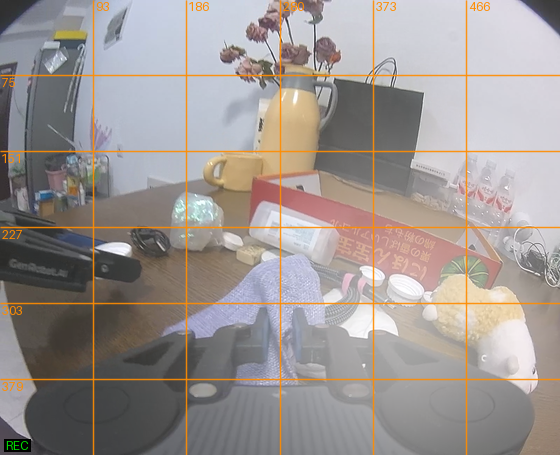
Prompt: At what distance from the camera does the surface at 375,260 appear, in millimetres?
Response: 285 millimetres

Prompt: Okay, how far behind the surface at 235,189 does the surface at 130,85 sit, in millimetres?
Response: 595 millimetres

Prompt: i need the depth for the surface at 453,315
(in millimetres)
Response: 179 millimetres

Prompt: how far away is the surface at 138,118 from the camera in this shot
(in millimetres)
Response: 1178 millimetres

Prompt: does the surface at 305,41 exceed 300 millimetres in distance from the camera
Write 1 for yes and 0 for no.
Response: 1

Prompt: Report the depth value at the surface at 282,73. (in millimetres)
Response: 555 millimetres

